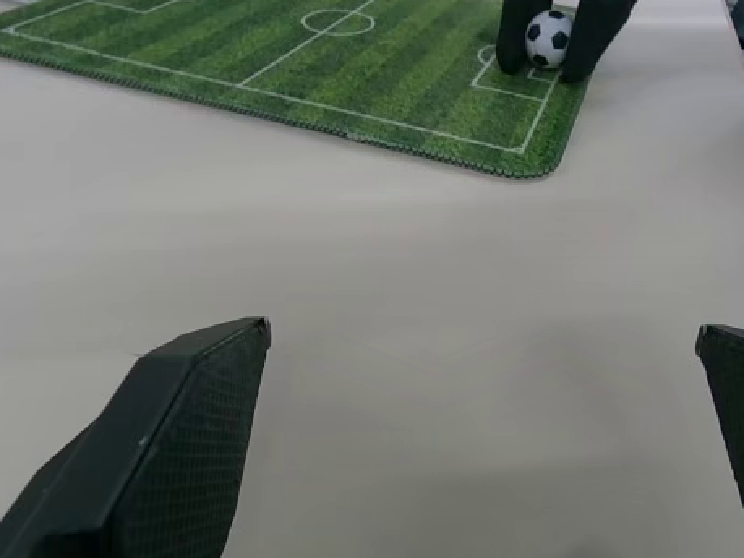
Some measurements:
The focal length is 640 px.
Planning a pinch grasp on the soccer ball @ (548, 33): how wide is it, in inches?
Probably around 0.7 inches.
